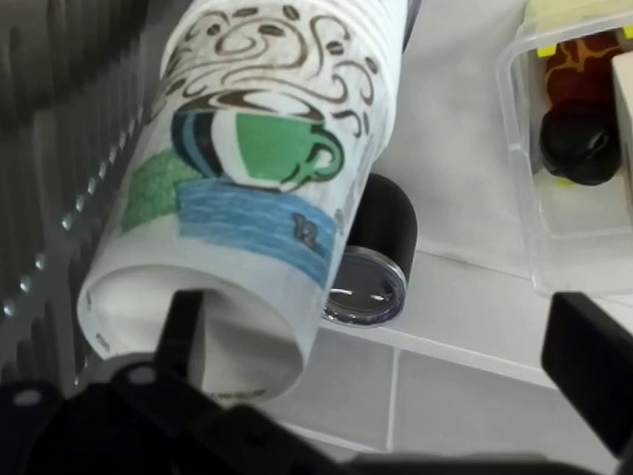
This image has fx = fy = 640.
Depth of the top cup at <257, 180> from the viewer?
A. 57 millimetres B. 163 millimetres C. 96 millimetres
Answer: B.
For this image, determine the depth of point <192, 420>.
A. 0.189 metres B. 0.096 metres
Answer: B.
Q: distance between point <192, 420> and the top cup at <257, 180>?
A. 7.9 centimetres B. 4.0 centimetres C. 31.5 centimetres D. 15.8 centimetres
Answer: A.
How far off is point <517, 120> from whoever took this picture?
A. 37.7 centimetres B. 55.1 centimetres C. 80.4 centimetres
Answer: A.
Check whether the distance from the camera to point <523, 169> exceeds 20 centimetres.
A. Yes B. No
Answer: A.
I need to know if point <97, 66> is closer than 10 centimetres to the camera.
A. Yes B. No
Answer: B.
